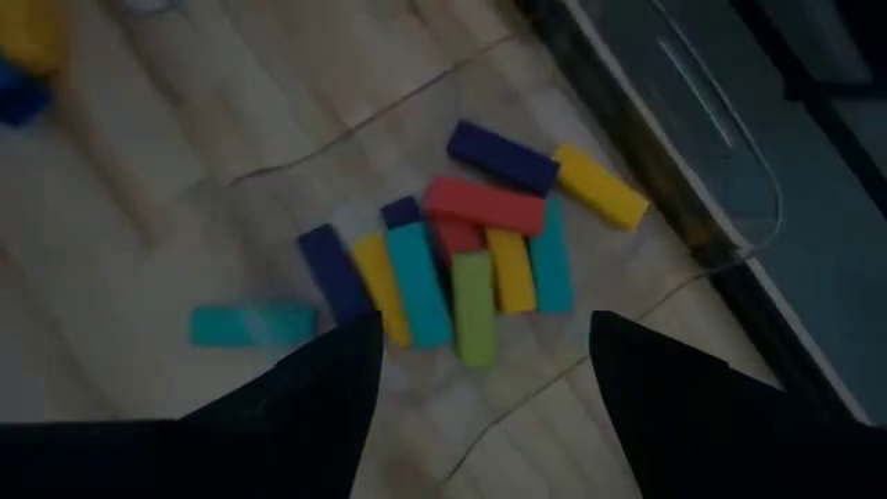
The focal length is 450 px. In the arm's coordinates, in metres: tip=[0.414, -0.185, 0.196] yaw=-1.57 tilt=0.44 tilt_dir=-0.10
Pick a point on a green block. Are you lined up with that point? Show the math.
Green block: pixel (473, 265)
Where the gripper would land: (451, 303)
Gap right in the image ≈ 0.013 m
Gap up in the image ≈ 0.023 m
Image right, in the arm's axes = (cos(yaw), sin(yaw)) = (cos(-1.57), sin(-1.57)) = (0.001, -1.000)
Image up, in the arm's axes = (-sin(yaw), cos(yaw)) = (1.000, 0.001)
Move = gap right * image right + gap up * image up = 0.013 * (0.001, -1.000) + 0.023 * (1.000, 0.001) = (0.023, -0.013) m
Goal = tip + move = (0.414, -0.185) + (0.023, -0.013) = (0.437, -0.198) m
Length of the move = sqrt(0.023^2 + (-0.013)^2) = 0.026 m
Lined up (within 0.02 m)? 0.026 >= 0.02, so no
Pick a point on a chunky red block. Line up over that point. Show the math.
Chunky red block: pixel (491, 207)
Where the gripper would land: (451, 303)
Gap right in the image ≈ 0.025 m
Gap up in the image ≈ 0.060 m
Image right, in the arm's axes = (cos(yaw), sin(yaw)) = (cos(-1.57), sin(-1.57)) = (0.001, -1.000)
Image up, in the arm's axes = (-sin(yaw), cos(yaw)) = (1.000, 0.001)
Move = gap right * image right + gap up * image up = 0.025 * (0.001, -1.000) + 0.060 * (1.000, 0.001) = (0.060, -0.025) m
Goal = tip + move = (0.414, -0.185) + (0.060, -0.025) = (0.474, -0.210) m
Length of the move = sqrt(0.060^2 + (-0.025)^2) = 0.065 m
Lined up to begin with (within 0.02 m)? 0.065 >= 0.02, so no
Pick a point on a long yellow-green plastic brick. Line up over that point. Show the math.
Long yellow-green plastic brick: pixel (589, 182)
Where the gripper would land: (451, 303)
Gap right in the image ≈ 0.094 m
Gap up in the image ≈ 0.081 m
Image right, in the arm's axes = (cos(yaw), sin(yaw)) = (cos(-1.57), sin(-1.57)) = (0.001, -1.000)
Image up, in the arm's axes = (-sin(yaw), cos(yaw)) = (1.000, 0.001)
Move = gap right * image right + gap up * image up = 0.094 * (0.001, -1.000) + 0.081 * (1.000, 0.001) = (0.081, -0.094) m
Goal = tip + move = (0.414, -0.185) + (0.081, -0.094) = (0.495, -0.279) m
Length of the move = sqrt(0.081^2 + (-0.094)^2) = 0.124 m
Lined up to begin with (within 0.02 m)? 0.124 >= 0.02, so no
